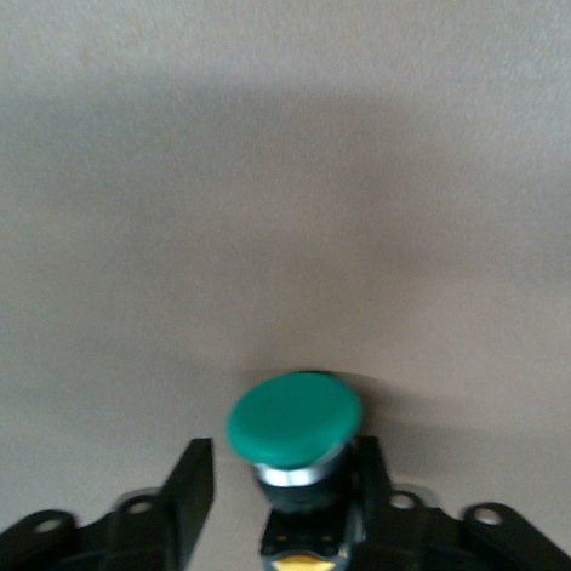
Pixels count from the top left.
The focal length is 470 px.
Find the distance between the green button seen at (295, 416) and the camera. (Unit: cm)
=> about 13.2 cm
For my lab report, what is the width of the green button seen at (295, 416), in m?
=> about 0.038 m
